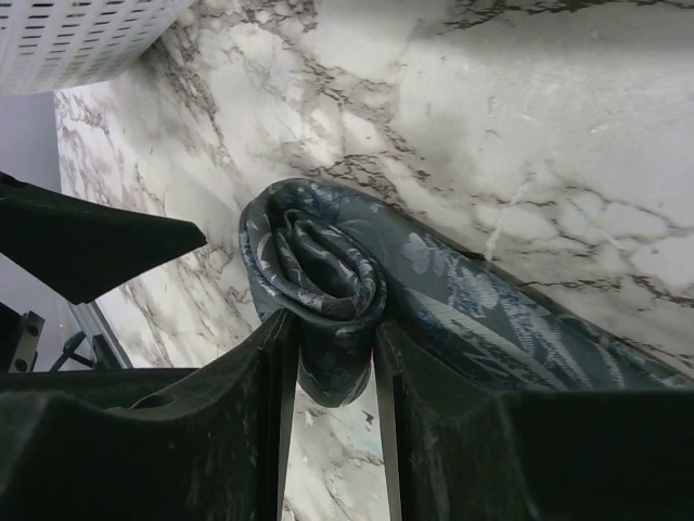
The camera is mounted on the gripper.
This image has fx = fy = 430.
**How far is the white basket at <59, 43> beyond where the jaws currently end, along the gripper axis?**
Approx. 13.2 centimeters.

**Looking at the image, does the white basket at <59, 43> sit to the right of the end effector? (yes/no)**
no

